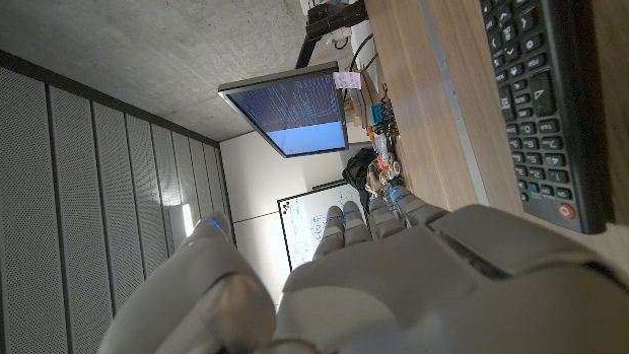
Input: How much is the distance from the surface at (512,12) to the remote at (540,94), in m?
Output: ~0.04 m.
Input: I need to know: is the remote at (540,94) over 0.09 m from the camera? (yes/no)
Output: Yes.
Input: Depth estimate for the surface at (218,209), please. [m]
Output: ~2.37 m.
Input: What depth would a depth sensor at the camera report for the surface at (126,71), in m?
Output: ~1.37 m.
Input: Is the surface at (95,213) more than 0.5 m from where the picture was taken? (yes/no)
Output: Yes.
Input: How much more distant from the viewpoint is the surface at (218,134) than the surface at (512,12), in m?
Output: ~2.32 m.
